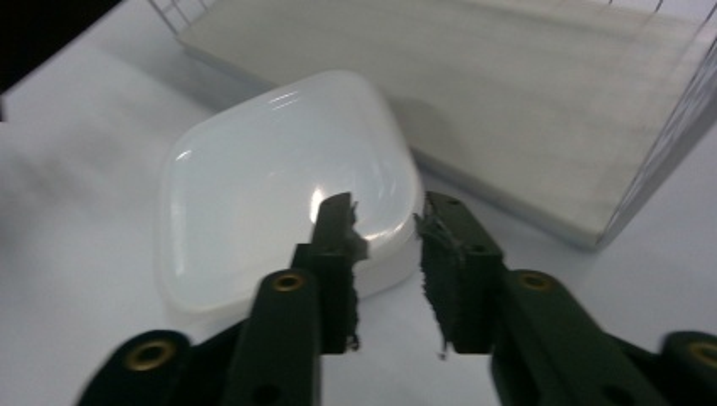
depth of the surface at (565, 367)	2.0 inches
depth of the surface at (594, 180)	7.2 inches
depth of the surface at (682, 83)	7.7 inches
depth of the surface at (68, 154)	13.1 inches
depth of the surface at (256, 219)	6.5 inches
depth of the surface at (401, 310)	7.6 inches
